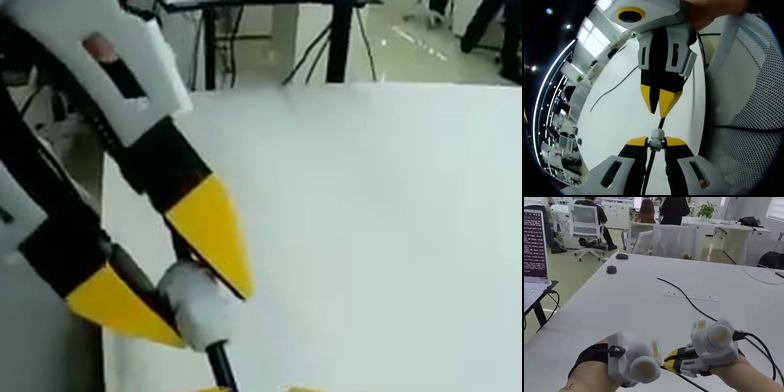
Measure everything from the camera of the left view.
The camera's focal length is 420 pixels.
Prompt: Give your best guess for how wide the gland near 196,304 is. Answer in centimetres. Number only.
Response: 1.9

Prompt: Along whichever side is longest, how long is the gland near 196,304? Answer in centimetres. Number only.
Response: 3.1

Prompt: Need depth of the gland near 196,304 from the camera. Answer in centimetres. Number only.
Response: 13.4

